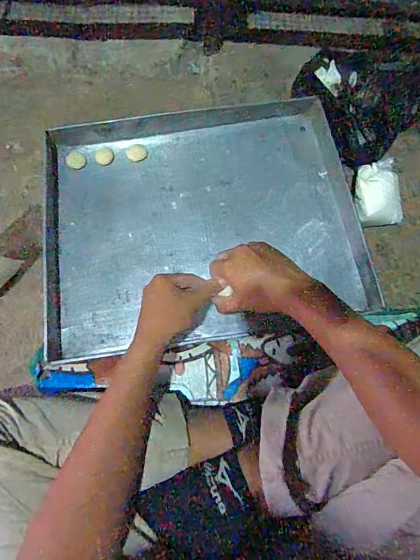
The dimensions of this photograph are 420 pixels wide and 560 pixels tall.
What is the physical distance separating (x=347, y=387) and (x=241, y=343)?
7.70 inches

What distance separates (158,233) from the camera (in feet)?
2.151

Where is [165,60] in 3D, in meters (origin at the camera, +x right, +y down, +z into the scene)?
(-0.097, -0.477, 0.785)

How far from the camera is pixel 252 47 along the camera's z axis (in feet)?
2.544

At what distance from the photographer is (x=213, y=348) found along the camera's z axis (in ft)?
1.977

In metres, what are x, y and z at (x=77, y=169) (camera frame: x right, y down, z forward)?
(-0.243, -0.204, 0.678)

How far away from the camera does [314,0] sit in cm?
67.5

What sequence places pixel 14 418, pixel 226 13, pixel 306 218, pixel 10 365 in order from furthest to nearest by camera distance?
1. pixel 226 13
2. pixel 306 218
3. pixel 10 365
4. pixel 14 418

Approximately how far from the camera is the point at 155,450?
46.9 centimetres

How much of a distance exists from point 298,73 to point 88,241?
53.0 centimetres

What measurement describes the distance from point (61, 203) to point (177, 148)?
0.777 ft

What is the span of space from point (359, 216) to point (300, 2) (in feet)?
1.427

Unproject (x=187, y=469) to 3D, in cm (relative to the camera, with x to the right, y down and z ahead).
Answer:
(-2.7, 22.3, 46.2)

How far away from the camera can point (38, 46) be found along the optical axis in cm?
76.6

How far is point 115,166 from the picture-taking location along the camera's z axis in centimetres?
69.0

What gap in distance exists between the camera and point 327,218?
65.9cm

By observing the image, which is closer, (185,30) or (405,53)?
(405,53)

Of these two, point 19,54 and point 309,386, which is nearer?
point 309,386

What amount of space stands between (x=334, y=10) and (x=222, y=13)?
0.234 meters

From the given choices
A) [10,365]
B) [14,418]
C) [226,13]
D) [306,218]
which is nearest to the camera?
[14,418]

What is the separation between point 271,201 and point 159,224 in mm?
209

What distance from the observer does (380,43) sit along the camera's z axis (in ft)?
2.080

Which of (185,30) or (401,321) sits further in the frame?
(185,30)
